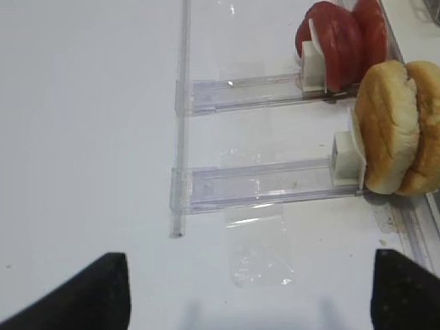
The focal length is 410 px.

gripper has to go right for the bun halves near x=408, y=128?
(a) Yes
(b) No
(a)
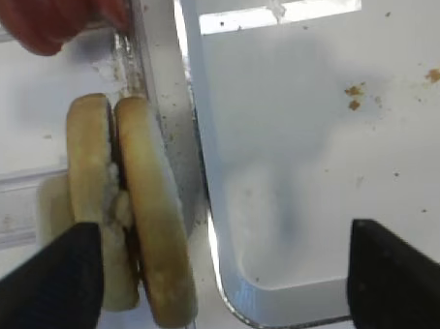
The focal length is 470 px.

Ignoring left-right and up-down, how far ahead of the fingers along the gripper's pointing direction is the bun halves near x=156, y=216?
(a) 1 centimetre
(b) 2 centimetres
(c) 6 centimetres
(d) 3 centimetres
(d)
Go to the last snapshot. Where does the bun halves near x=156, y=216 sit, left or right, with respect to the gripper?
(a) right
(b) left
(b)
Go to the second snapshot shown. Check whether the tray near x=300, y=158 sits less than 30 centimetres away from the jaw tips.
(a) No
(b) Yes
(b)
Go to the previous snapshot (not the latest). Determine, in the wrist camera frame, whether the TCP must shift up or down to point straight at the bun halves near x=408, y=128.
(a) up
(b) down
(a)
